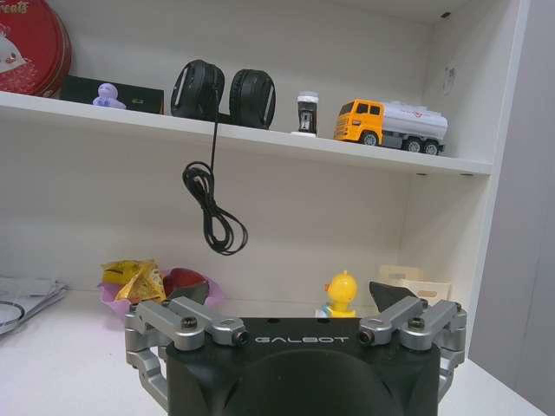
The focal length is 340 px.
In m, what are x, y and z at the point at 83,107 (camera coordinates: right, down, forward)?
(-0.253, -0.140, 0.451)

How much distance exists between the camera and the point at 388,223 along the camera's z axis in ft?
2.611

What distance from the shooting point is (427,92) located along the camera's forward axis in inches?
29.95

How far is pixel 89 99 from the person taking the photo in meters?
0.575

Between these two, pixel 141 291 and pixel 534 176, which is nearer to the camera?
pixel 141 291

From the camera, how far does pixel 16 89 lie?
0.574 metres

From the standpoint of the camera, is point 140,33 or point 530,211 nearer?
point 140,33

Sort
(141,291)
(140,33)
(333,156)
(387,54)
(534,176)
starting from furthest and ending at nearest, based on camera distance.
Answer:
(534,176)
(387,54)
(140,33)
(333,156)
(141,291)

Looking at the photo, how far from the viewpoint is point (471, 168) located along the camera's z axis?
0.560 metres

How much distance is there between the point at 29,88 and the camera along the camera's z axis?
0.577 m

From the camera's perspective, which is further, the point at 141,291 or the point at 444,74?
the point at 444,74

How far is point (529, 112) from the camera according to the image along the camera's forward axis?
0.843 meters

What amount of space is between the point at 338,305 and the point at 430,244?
24.4 centimetres

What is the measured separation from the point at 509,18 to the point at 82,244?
886 mm

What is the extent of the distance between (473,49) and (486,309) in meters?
0.641

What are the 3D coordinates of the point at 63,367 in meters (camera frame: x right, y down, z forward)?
(-0.273, 0.205, 0.440)

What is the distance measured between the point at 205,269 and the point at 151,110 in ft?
1.130

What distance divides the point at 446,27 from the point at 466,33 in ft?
0.250

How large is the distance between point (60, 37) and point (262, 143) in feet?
1.341

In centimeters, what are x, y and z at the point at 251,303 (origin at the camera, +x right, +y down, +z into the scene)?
(-4.6, 20.2, 74.3)

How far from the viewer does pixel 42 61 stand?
0.578 meters

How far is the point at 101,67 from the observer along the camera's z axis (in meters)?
0.660

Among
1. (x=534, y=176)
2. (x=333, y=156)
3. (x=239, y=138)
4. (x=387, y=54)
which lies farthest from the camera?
(x=534, y=176)
